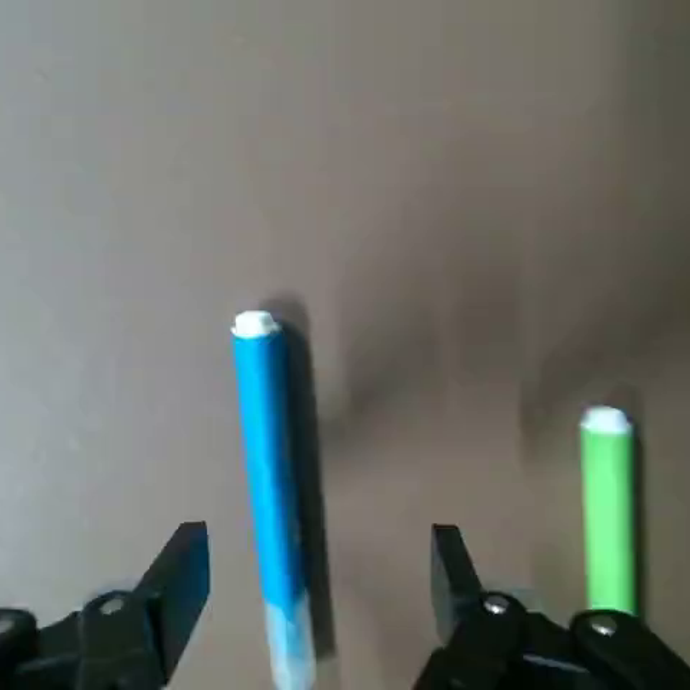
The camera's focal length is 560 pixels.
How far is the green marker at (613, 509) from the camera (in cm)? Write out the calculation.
Physical span ≈ 1.6 cm
Opposite edges: (584, 510), (633, 509)
Span in the image = √((633 − 584)² + (510 − 509)²) = 49 px
Distance from the camera = focal length × physical span / span in the image = 560 × 1.6 / 49 = 18.3 cm
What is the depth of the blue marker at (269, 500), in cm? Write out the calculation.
Physical span ≈ 1.5 cm
Opposite edges: (250, 502), (295, 498)
Span in the image = √((295 − 250)² + (502 − 498)²) = 45 px
Distance from the camera = focal length × physical span / span in the image = 560 × 1.5 / 45 = 18.7 cm
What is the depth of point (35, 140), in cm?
17.0
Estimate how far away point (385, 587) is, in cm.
19.9
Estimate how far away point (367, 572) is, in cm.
19.8
